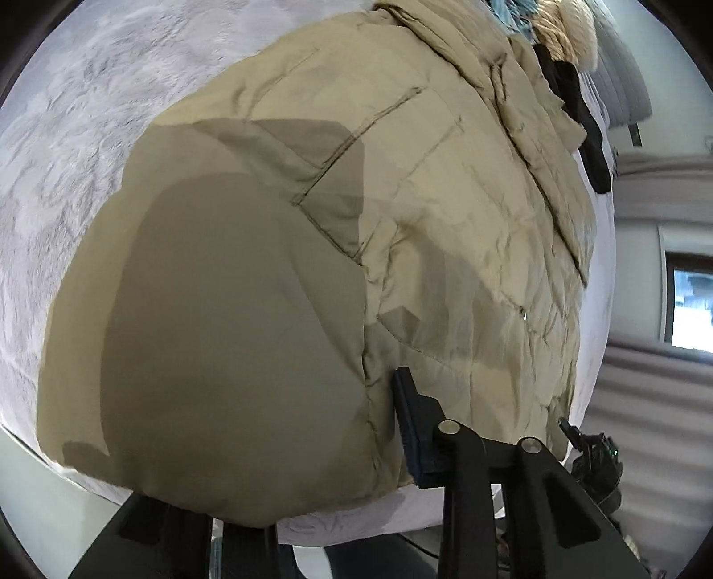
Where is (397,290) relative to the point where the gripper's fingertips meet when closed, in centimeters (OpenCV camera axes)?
(2.0, -4.3, 1.1)

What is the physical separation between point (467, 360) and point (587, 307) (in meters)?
0.585

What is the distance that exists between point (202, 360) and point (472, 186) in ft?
0.642

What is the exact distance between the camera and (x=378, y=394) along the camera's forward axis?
12.2 cm

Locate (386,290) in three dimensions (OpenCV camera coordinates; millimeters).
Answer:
(14, -8, 138)

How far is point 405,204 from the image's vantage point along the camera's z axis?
0.144 meters

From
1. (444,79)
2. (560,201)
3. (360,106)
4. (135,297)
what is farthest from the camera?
(560,201)

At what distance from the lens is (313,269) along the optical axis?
0.111 metres

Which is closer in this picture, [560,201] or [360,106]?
[360,106]

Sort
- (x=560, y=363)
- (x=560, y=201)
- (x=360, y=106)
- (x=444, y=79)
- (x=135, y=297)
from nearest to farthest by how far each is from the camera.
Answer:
(x=135, y=297) → (x=360, y=106) → (x=444, y=79) → (x=560, y=201) → (x=560, y=363)

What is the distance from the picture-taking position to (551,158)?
0.863 feet

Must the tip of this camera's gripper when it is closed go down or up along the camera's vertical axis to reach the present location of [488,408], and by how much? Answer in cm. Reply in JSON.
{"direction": "down", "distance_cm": 4.8}

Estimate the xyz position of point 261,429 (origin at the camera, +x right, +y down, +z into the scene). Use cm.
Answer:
(-3.0, 3.9, 7.6)

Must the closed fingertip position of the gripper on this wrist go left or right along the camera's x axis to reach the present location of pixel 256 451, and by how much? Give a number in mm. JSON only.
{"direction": "left", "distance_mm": 32}

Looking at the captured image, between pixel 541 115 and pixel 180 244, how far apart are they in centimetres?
43.7

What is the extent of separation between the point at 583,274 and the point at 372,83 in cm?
46.0

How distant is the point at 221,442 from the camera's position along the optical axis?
65mm

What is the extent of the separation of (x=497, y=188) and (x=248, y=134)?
19.2 centimetres

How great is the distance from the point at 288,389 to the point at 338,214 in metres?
0.082

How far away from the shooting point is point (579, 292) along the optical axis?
37.7cm

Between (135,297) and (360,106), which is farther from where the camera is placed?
(360,106)

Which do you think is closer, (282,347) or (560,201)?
(282,347)

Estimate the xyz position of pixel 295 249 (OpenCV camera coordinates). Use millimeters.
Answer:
(-25, -22, 106)

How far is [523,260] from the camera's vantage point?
0.714ft

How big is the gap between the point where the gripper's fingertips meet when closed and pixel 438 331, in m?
0.059

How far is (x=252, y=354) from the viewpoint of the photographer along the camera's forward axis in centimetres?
7.9

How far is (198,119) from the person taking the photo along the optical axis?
82mm
